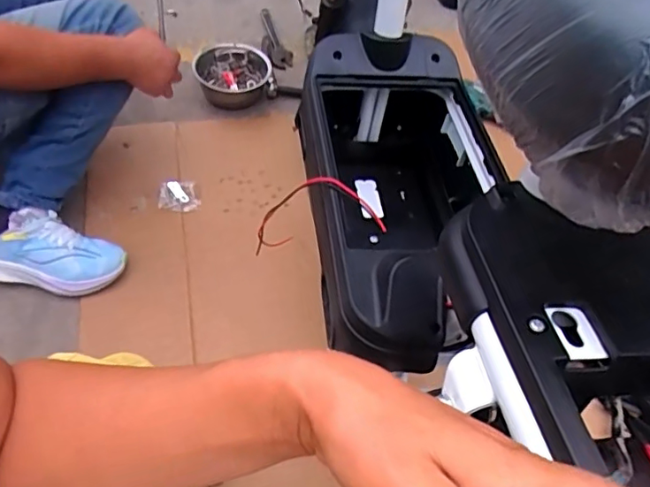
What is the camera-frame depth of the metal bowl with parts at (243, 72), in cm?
131.7
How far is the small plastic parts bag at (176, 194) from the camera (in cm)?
114.4
